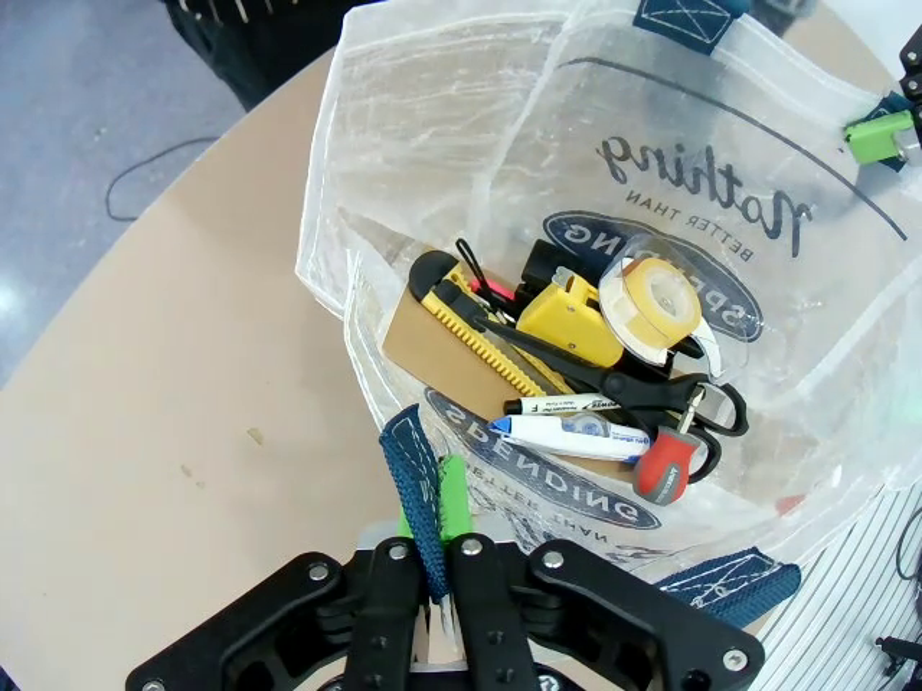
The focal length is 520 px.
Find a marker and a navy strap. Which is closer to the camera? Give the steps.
Marker: at (584, 435), depth ~ 22.2 cm
Navy strap: at (696, 25), depth ~ 12.2 cm
Comparison: 12.2 < 22.2
Closer: navy strap
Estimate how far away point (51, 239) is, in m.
1.210
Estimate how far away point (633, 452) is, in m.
0.228
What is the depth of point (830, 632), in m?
0.392
